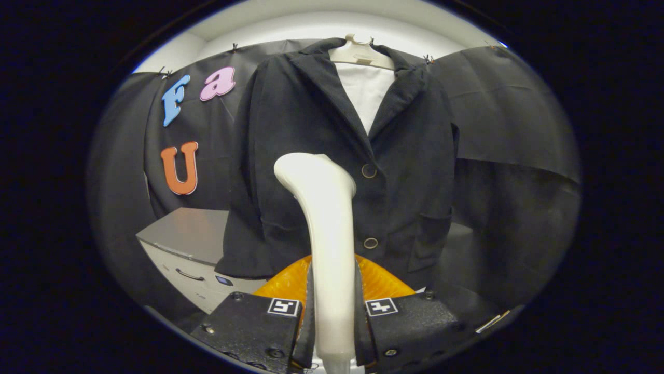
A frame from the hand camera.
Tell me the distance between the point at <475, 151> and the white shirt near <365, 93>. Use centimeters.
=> About 65 cm.
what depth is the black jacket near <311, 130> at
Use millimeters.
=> I'd say 222 mm.
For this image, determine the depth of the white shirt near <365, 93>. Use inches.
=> Maybe 9 in.
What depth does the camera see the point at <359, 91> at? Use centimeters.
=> Maybe 23 cm.
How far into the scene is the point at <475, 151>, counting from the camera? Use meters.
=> 0.53 m from the camera.
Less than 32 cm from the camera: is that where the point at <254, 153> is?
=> yes
